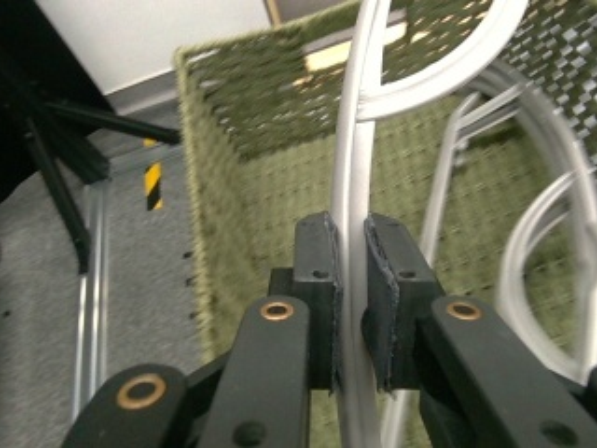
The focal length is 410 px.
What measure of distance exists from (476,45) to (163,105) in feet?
5.050

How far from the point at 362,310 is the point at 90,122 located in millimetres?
1278

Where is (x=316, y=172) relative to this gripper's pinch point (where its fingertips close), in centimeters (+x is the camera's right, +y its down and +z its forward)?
(0.4, -5.2, 23.7)

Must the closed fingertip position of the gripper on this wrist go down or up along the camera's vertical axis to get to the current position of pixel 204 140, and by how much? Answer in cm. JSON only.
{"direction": "up", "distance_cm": 6.3}

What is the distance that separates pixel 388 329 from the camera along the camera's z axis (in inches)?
3.12

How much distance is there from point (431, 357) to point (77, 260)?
4.202 feet

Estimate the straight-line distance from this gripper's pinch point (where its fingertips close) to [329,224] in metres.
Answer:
0.018

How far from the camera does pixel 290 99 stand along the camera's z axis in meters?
0.339

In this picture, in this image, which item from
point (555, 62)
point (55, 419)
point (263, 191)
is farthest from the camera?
point (55, 419)

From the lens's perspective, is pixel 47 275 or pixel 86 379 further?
pixel 47 275

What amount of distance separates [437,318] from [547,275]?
0.237 meters

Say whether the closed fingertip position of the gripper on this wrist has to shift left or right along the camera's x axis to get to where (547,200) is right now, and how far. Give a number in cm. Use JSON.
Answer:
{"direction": "right", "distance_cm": 13.0}

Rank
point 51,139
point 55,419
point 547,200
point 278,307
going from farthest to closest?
point 51,139, point 55,419, point 547,200, point 278,307

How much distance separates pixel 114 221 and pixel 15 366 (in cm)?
44.7

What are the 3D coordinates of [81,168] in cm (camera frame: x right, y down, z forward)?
(-66.1, -16.8, 124.0)

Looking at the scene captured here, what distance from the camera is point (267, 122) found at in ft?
1.151

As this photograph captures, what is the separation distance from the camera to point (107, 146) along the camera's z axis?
136.6cm

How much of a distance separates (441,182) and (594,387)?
0.267 m

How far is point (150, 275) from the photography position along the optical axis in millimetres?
1095

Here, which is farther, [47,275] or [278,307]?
[47,275]

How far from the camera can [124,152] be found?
54.06 inches

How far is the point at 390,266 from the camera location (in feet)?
0.266

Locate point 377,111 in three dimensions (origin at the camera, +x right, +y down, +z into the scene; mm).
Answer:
(20, -28, 99)

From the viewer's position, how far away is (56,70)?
3.576 feet

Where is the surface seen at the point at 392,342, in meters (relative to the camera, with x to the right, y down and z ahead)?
(0.018, 0.023, 0.079)

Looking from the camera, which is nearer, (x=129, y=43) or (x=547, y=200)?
(x=547, y=200)

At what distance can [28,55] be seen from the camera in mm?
1029
